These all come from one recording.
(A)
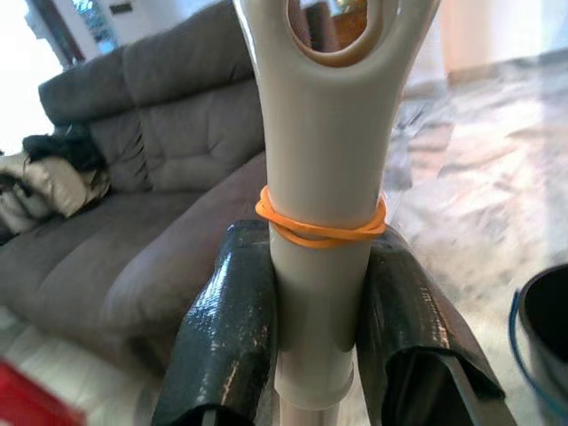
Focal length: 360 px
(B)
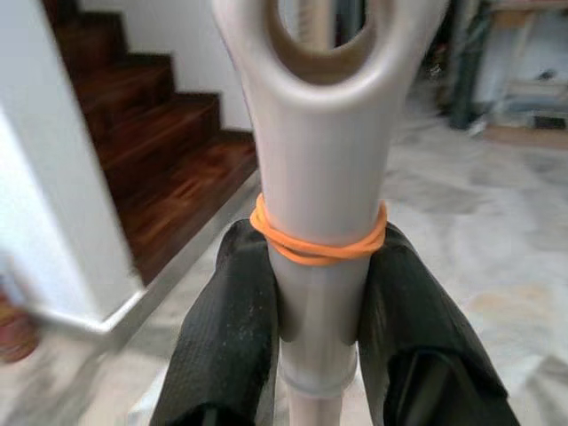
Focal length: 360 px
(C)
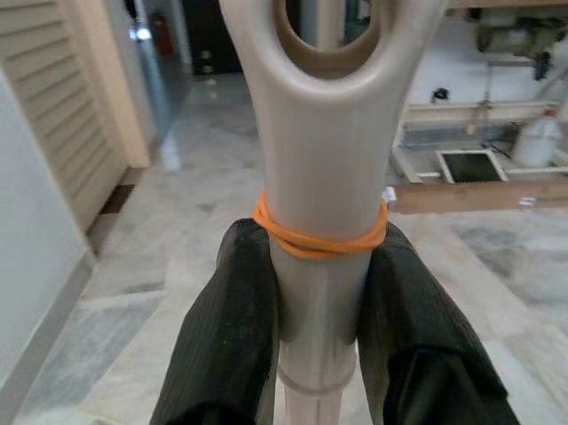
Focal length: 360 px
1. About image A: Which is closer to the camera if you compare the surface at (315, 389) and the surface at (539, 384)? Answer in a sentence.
The surface at (315, 389) is closest.
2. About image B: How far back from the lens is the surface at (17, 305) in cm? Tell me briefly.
About 96.1cm.
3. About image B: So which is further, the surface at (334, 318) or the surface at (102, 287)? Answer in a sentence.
The surface at (102, 287) is deeper.
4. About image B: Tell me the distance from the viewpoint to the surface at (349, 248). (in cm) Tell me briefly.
6.4cm or so.
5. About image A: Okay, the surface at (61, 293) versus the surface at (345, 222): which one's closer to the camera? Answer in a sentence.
The surface at (345, 222) is the nearer one.
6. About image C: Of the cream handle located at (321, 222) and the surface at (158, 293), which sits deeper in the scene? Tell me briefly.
The surface at (158, 293).
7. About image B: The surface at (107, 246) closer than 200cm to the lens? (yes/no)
yes
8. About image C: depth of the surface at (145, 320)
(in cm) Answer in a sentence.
That's 101.7cm.
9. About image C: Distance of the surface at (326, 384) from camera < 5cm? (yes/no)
no
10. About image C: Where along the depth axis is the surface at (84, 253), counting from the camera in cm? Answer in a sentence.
That's 113.9cm.
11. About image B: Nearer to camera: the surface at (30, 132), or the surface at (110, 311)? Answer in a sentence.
It's the surface at (30, 132).
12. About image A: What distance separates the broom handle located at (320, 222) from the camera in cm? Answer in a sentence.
The broom handle located at (320, 222) sits about 6.3cm away.
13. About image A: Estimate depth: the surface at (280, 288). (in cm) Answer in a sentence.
It's roughly 7.5cm from the lens.
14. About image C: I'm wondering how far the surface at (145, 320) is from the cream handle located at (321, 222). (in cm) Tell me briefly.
About 108.3cm, straight-line.
